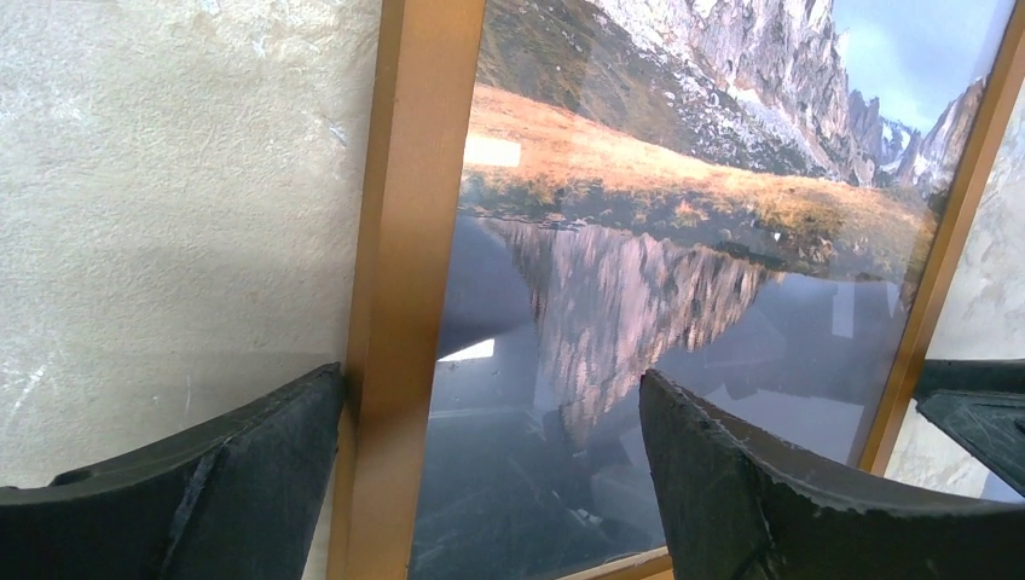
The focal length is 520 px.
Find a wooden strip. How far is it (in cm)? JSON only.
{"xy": [428, 42], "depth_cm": 12.7}
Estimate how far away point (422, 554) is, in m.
0.181
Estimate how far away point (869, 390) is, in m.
0.323
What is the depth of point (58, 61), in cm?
10.2
